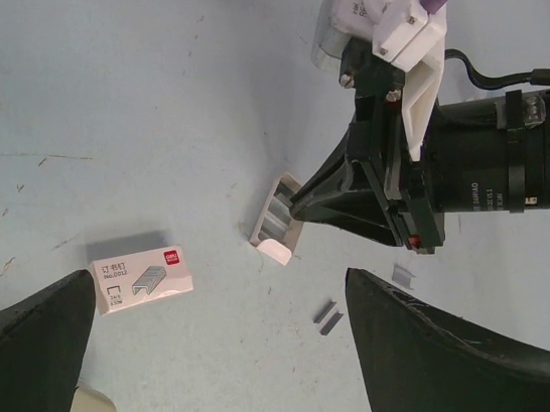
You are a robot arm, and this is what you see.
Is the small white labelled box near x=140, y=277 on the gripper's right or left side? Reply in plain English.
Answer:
The small white labelled box near x=140, y=277 lies to the gripper's left.
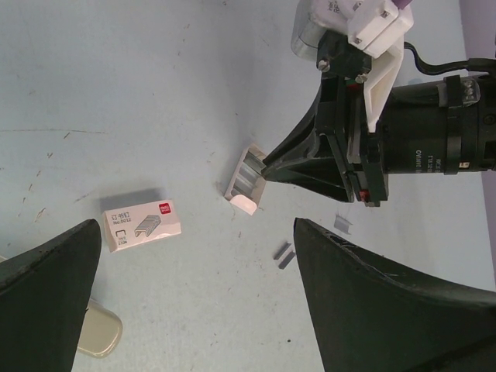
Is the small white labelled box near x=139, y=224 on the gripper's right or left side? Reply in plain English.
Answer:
The small white labelled box near x=139, y=224 lies to the gripper's left.
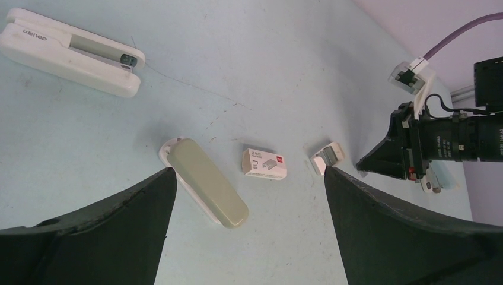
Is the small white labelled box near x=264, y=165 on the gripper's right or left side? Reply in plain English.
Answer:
The small white labelled box near x=264, y=165 lies to the gripper's right.
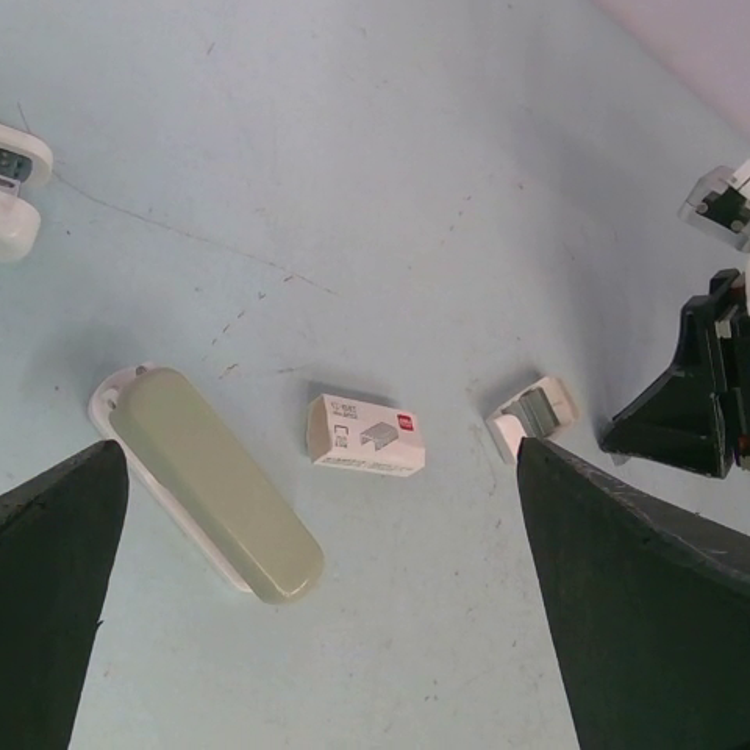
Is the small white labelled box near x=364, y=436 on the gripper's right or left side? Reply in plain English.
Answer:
The small white labelled box near x=364, y=436 lies to the gripper's right.
